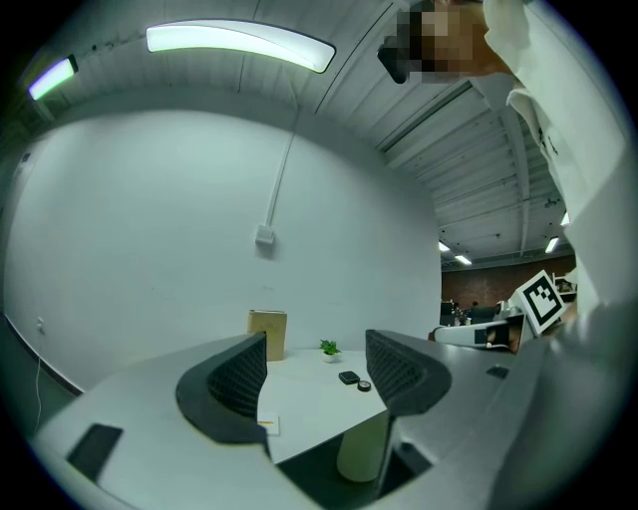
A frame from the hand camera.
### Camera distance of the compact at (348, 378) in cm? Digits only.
49.1

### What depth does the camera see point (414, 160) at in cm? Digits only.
150.3

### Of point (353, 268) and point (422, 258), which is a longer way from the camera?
point (422, 258)

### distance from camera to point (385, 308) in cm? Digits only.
110.0

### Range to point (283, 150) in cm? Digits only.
93.8

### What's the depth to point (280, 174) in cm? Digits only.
90.2

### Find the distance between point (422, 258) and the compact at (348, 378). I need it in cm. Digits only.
145.7

